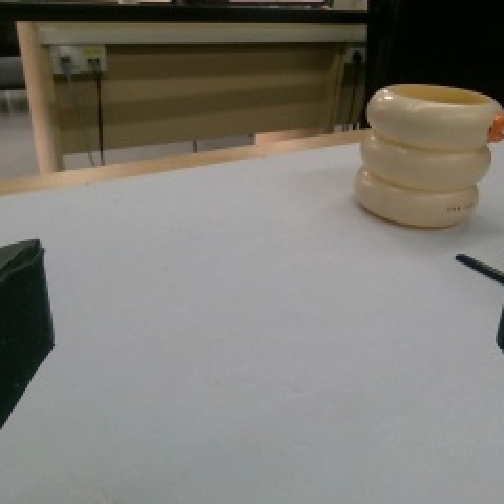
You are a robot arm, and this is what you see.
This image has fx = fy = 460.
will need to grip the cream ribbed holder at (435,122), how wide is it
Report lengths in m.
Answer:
0.097
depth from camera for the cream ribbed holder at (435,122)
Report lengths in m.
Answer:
0.329
